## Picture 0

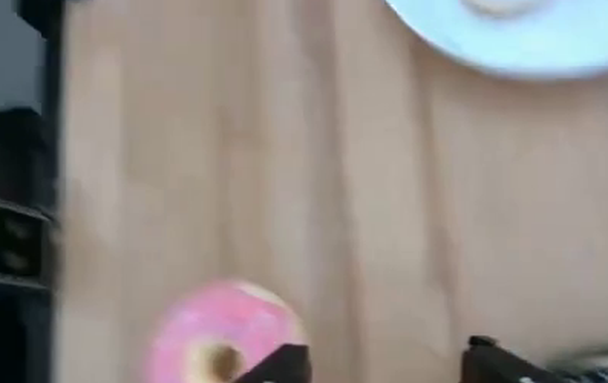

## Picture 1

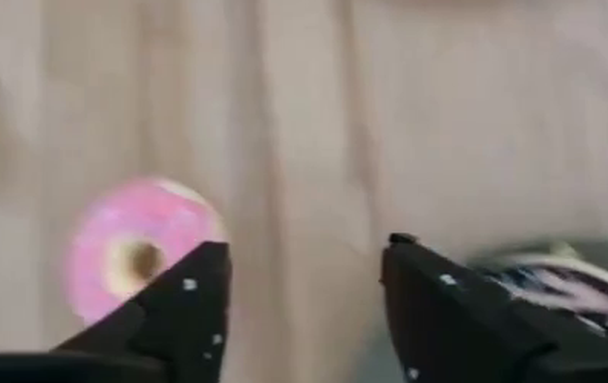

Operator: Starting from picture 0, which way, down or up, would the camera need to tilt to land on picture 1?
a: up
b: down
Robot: b: down
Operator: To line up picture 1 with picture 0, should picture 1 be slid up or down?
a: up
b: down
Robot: b: down
